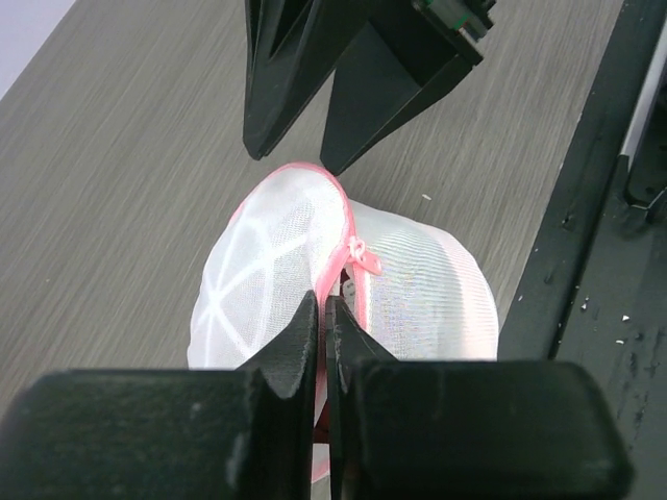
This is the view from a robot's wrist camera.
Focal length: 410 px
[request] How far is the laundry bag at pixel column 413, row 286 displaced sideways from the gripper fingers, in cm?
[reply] 4.1 cm right, more or less.
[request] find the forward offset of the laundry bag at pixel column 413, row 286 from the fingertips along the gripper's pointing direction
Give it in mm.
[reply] Around 30 mm forward.
